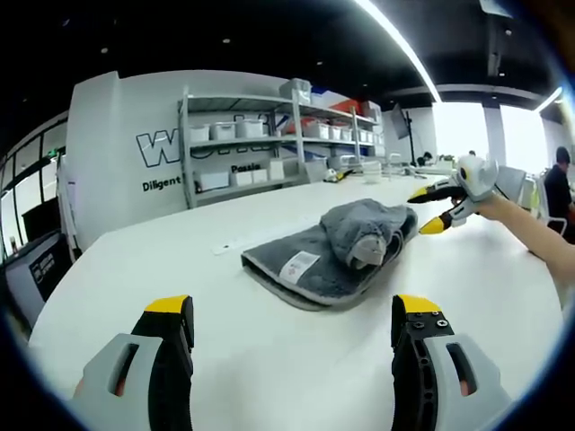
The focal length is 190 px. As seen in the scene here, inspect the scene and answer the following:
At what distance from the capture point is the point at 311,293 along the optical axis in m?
0.186

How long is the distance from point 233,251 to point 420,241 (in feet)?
1.130

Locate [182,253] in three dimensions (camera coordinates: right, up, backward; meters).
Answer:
(-0.223, -0.080, -0.342)

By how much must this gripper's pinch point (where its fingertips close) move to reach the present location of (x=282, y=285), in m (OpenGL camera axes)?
(-0.008, -0.037, -0.100)

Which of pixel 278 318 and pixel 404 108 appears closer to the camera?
pixel 278 318

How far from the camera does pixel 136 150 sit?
163.8 centimetres

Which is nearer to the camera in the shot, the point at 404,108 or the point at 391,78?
the point at 391,78

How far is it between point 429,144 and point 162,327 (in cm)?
701.5

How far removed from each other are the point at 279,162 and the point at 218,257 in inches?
94.89

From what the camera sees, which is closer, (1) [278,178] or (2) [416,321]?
(2) [416,321]

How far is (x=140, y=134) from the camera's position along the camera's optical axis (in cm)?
163.4

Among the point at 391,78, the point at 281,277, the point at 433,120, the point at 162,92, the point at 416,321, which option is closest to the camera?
the point at 416,321

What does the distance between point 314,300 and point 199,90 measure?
2.897 meters

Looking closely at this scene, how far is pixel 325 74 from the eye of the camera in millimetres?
2889

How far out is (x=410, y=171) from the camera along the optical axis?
4.633 feet

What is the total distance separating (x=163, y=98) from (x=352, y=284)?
2.808 metres

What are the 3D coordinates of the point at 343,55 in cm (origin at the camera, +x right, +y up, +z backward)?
(86.9, 264.9, -224.6)

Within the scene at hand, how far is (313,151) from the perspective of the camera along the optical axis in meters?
3.450

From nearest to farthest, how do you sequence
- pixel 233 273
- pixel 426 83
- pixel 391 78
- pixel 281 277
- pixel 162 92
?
pixel 281 277 < pixel 233 273 < pixel 162 92 < pixel 426 83 < pixel 391 78

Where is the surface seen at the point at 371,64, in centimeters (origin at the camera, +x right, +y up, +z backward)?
(153.3, 287.8, -254.8)

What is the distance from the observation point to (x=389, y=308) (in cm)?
16.0

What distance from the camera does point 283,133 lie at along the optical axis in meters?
2.931

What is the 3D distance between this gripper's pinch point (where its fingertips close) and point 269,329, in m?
0.069

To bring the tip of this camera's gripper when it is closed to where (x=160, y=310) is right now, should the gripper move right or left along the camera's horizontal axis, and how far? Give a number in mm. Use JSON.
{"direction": "left", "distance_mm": 70}

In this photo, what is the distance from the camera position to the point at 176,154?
6.612ft

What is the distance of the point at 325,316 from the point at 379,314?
5.4 centimetres

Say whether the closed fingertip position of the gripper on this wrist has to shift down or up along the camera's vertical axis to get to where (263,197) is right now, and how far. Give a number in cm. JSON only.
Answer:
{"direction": "up", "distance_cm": 12.9}
